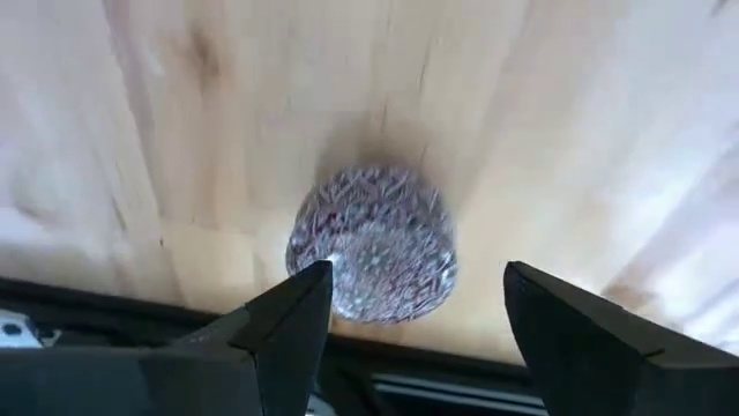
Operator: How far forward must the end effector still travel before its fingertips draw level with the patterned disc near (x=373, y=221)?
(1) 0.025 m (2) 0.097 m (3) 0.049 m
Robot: 1
